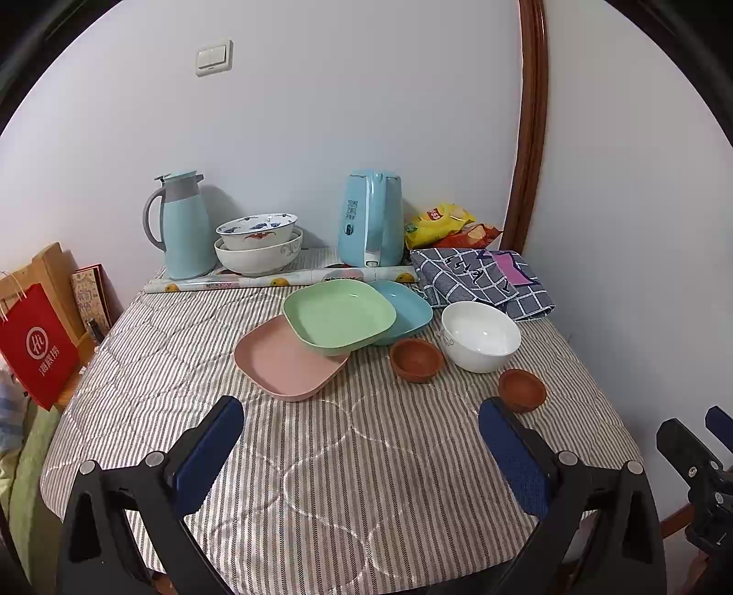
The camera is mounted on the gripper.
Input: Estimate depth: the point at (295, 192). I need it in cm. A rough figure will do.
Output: 61 cm
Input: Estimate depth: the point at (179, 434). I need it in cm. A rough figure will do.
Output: 27 cm
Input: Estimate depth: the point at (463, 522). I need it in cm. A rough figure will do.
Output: 21 cm
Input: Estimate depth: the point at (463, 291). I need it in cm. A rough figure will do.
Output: 44 cm
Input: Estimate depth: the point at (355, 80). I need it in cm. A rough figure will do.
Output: 47 cm
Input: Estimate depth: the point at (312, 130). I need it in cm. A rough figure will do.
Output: 53 cm
